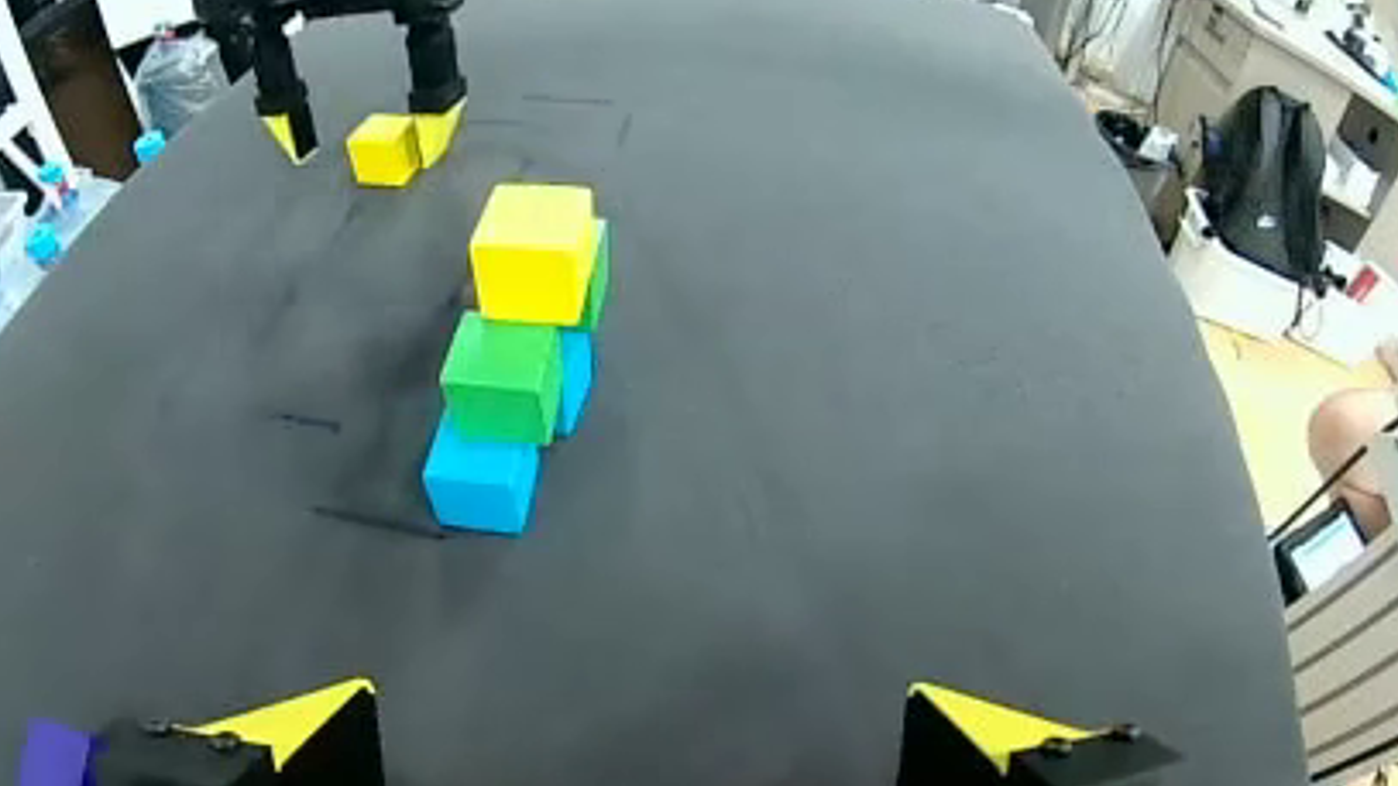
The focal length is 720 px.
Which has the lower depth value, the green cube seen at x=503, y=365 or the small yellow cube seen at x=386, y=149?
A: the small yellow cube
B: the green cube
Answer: B
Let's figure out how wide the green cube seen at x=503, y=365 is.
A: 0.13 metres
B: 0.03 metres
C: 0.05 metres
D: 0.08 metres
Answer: B
